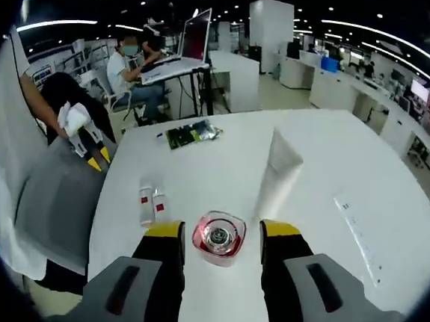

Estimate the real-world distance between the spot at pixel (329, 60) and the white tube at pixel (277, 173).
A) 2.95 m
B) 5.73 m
A
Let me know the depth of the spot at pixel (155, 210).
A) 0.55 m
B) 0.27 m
B
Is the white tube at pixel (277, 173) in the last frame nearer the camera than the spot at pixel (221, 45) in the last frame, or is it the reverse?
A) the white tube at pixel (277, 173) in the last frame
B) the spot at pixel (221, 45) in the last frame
A
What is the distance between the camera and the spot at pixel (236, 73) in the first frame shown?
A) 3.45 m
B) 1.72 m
B
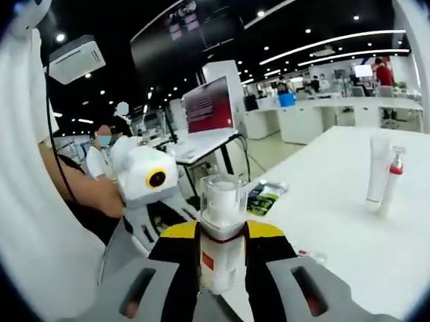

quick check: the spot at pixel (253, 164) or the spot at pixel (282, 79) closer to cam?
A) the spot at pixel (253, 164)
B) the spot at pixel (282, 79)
A
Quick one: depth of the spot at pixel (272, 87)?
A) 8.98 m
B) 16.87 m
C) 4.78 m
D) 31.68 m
C
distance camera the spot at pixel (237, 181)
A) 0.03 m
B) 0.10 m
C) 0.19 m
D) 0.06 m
B
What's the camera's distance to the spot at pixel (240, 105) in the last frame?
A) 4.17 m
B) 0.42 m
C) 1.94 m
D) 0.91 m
A
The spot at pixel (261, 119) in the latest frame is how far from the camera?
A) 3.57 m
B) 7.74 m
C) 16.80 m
A
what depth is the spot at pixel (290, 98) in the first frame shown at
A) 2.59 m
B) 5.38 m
A
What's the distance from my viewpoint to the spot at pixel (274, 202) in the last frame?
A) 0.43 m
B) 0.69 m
A
